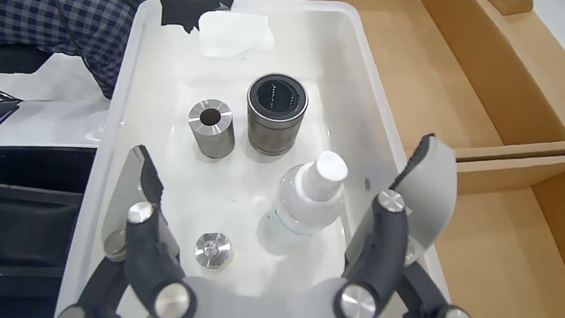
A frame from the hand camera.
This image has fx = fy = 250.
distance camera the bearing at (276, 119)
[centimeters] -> 19.8 cm
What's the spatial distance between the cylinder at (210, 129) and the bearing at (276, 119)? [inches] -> 2.3 in
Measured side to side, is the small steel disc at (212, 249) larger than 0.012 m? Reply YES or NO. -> YES
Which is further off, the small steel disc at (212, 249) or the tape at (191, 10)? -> the tape
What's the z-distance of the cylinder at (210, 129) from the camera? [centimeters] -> 21.3 cm
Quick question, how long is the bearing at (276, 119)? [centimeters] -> 7.8 cm
